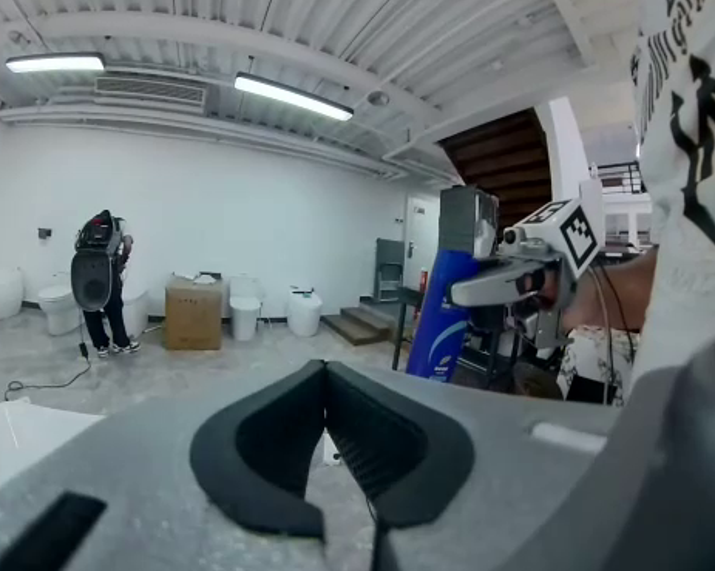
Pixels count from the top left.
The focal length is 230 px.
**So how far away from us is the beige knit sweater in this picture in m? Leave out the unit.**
no beige knit sweater visible

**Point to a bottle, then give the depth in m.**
column 443, row 321, 0.24 metres

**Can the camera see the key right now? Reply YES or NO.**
NO

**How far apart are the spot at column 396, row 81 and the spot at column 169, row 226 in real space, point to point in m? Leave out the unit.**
3.21

